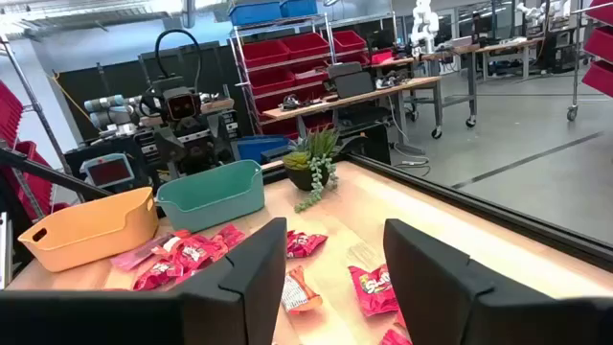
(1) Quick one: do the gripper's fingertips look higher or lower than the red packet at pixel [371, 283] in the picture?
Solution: higher
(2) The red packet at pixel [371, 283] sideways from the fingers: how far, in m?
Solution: 0.058 m right
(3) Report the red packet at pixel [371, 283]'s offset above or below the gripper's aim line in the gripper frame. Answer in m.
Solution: 0.172 m down
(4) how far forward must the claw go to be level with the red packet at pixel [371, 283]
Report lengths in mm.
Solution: 177 mm
